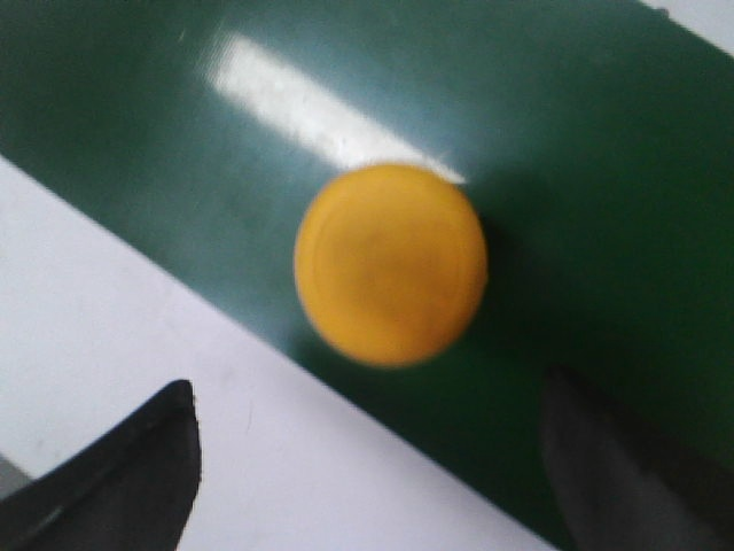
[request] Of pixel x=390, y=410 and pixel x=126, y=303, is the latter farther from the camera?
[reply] Yes
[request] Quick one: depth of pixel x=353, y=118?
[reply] 180 millimetres, roughly.
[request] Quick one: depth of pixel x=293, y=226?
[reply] Around 186 millimetres.
